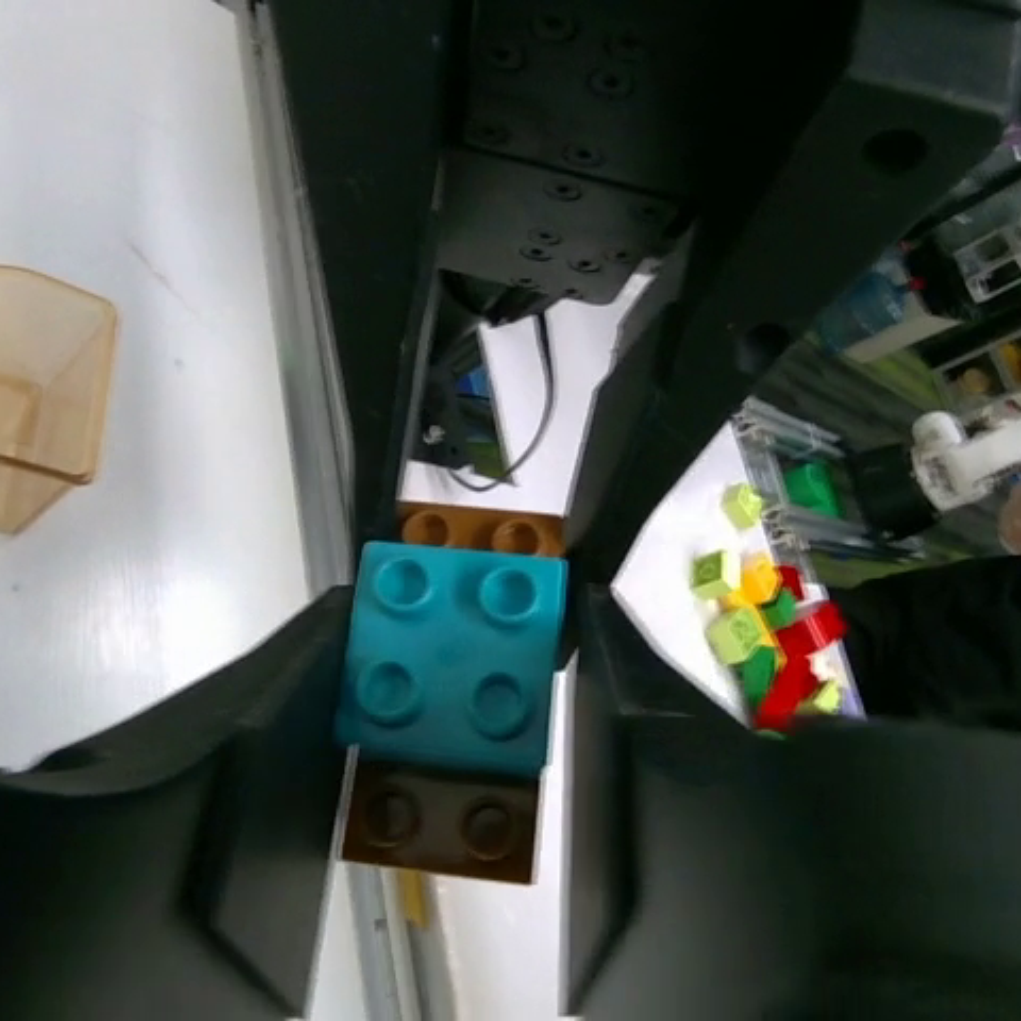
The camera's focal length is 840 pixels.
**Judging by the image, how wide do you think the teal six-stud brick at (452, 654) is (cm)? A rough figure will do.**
3cm

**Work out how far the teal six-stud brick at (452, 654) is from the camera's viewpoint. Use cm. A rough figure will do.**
12cm

